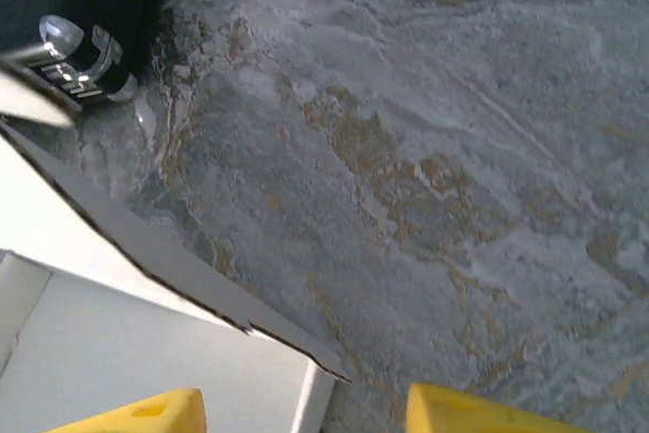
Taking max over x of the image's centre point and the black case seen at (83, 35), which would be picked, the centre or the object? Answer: The centre.
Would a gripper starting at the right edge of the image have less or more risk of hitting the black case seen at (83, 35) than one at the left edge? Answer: Less.
